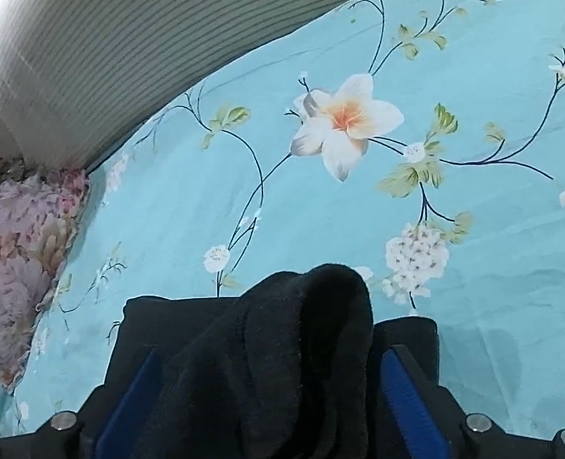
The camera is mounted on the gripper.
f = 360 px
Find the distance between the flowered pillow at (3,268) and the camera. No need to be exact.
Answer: Estimated at 49 cm.
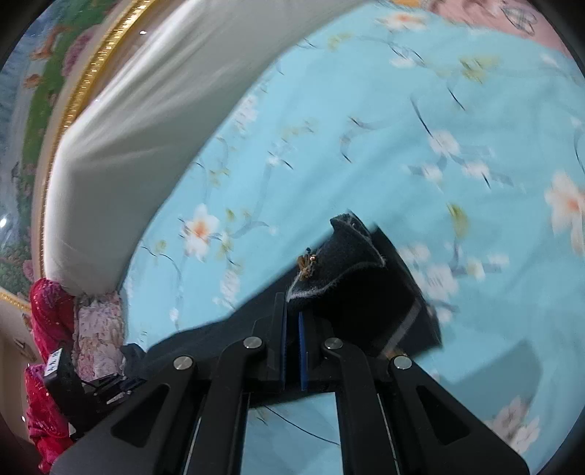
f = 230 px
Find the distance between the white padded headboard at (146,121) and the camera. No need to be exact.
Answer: Estimated at 35 cm.
